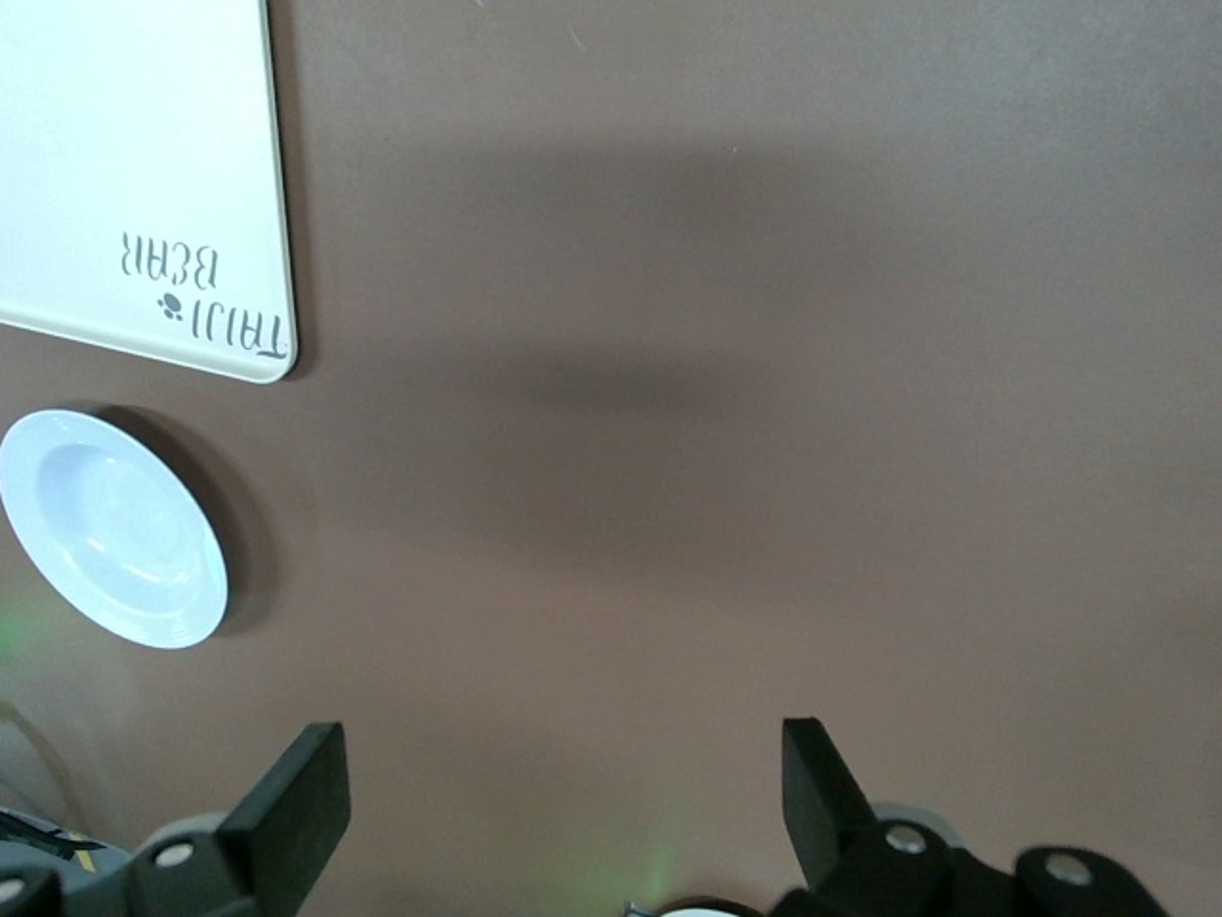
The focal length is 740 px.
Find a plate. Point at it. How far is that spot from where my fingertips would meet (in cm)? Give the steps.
Where the fingertips would meet: pixel (567, 730), depth ≈ 16.4 cm
Plate: pixel (104, 516), depth ≈ 61.7 cm
Ahead = object depth - fingertip depth = 61.7 - 16.4 = 45.3 cm
Right of the fingertips ≈ -42.0 cm
Down from the fingertips ≈ -1.3 cm
Straight-line distance = sqrt(ahead^2 + right^2 + down^2) = sqrt(45.3^2 + (-42.0)^2 + (-1.3)^2) = 61.8 cm
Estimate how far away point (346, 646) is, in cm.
61.0
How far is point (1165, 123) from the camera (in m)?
0.312
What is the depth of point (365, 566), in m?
0.565
